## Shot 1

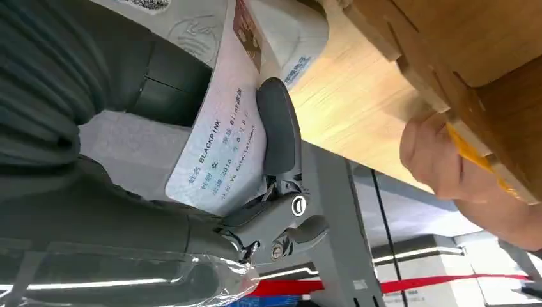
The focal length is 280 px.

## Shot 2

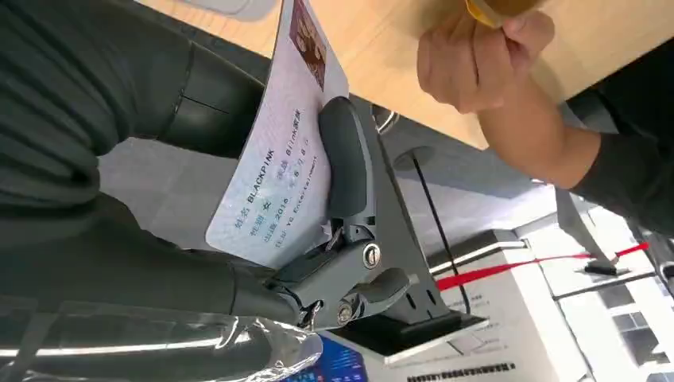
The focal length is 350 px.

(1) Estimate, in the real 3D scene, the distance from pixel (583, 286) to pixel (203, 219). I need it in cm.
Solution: 457.9 cm
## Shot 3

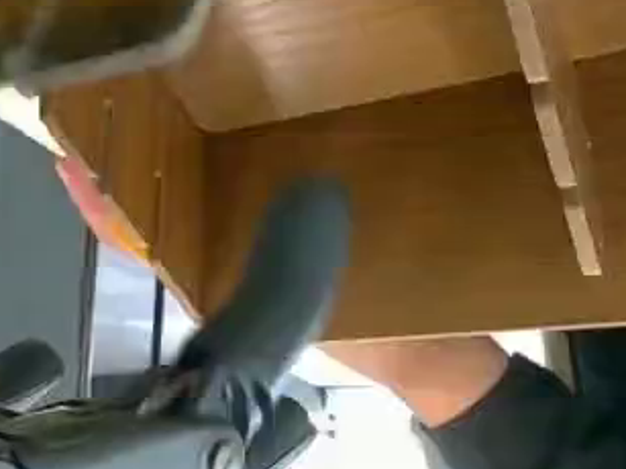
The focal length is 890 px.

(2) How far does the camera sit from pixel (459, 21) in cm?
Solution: 20.9 cm
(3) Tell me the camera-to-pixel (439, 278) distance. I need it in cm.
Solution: 21.1 cm
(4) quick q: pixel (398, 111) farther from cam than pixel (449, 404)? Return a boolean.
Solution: False
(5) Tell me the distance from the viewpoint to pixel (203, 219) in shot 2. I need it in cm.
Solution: 222.3 cm
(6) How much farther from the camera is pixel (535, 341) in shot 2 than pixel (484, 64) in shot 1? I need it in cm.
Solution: 379.3 cm
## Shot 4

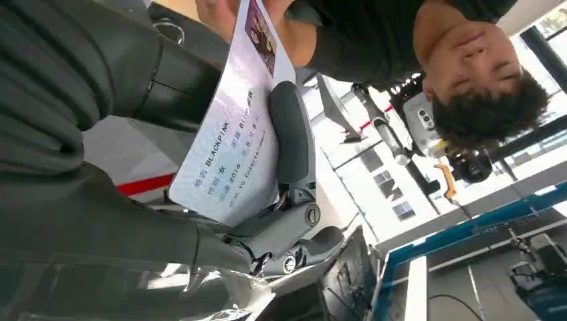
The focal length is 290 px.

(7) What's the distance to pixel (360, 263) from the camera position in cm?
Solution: 330.4 cm
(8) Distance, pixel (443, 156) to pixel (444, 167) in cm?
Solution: 8.0 cm
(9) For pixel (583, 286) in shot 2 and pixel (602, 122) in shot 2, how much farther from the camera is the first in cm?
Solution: 354.0 cm
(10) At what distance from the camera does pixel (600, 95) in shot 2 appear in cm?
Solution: 74.4 cm
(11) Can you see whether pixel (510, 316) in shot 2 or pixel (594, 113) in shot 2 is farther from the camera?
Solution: Pixel (510, 316) in shot 2
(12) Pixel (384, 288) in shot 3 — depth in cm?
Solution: 21.5 cm
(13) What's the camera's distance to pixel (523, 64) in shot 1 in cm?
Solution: 12.0 cm
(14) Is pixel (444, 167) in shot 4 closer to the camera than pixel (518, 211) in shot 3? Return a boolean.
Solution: False
